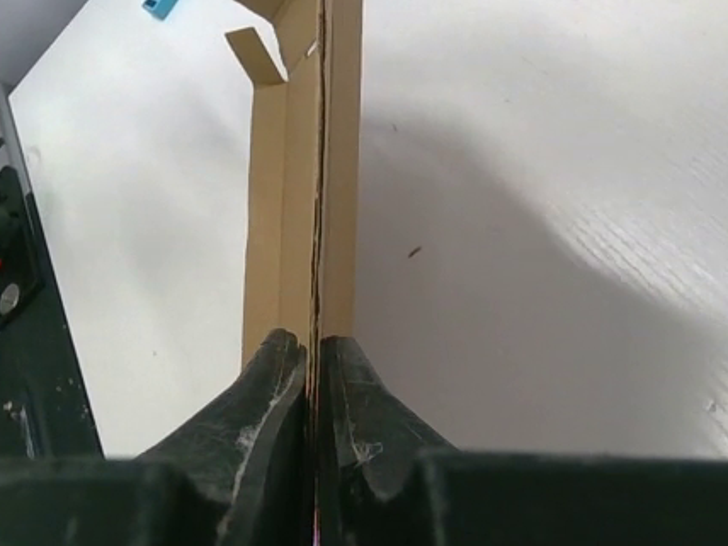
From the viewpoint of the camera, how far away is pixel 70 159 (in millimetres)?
641

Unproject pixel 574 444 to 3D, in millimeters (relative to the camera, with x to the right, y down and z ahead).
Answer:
(93, 76, 301)

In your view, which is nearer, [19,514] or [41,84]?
[19,514]

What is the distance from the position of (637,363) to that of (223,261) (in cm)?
27.9

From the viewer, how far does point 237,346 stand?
430 mm

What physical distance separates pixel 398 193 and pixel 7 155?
1.679 ft

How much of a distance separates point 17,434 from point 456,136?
0.41 m

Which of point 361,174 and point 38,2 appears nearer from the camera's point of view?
point 361,174

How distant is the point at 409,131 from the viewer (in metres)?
0.42

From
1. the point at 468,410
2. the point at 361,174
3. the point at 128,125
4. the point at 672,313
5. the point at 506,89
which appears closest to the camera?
the point at 672,313

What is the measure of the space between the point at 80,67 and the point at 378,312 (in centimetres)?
50.9

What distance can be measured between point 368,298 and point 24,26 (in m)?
0.66

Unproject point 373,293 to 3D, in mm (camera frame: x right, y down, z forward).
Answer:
(5, 12, 387)

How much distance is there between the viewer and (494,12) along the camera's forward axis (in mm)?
414

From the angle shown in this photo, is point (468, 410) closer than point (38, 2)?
Yes

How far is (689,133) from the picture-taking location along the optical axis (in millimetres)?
323

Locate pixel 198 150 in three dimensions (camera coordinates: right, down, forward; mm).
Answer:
(-134, -99, 529)

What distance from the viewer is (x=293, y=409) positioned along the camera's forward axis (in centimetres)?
9.7

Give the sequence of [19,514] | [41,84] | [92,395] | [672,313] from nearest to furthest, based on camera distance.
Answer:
1. [19,514]
2. [672,313]
3. [92,395]
4. [41,84]

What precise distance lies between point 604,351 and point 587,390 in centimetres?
1.9

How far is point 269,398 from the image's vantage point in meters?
0.10

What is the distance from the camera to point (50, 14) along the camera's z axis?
2.582 ft

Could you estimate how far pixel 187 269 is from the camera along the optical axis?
48.4 cm
